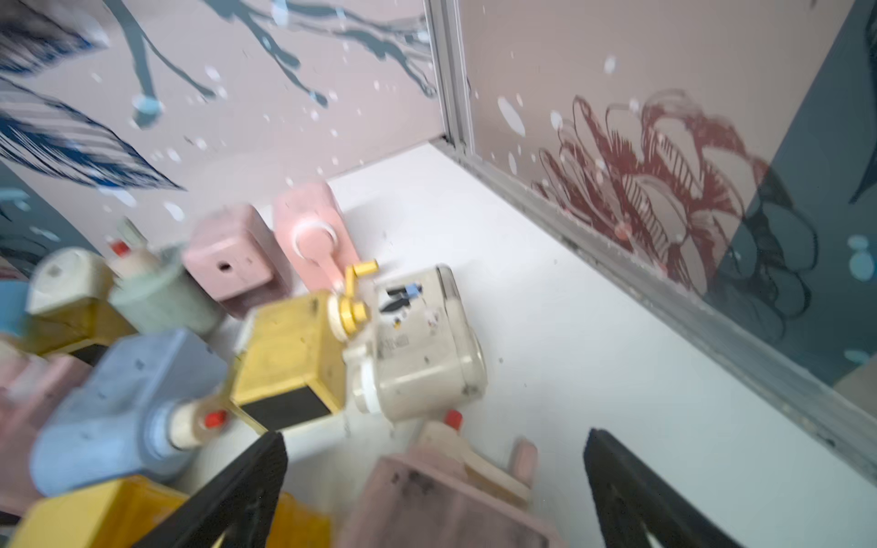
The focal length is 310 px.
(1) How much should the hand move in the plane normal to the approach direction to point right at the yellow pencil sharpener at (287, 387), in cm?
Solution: Left by 8.9 cm, then down by 5.1 cm
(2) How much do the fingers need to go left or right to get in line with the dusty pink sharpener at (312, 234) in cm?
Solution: Left by 10.1 cm
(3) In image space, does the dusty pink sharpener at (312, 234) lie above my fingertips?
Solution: Yes
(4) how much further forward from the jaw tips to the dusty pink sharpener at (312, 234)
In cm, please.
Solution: 16.8 cm
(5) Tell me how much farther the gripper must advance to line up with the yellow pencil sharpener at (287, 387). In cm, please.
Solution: 7.1 cm
